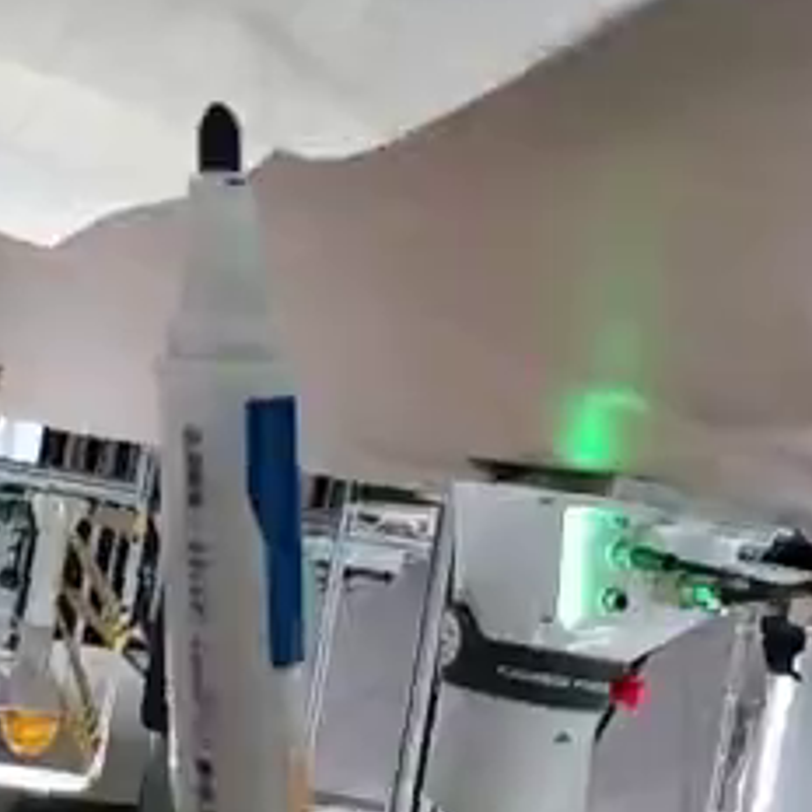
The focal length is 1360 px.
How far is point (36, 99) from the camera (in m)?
0.202
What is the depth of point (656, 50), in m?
0.174
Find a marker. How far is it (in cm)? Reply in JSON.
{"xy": [225, 379], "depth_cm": 12.7}
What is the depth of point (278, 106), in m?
0.186
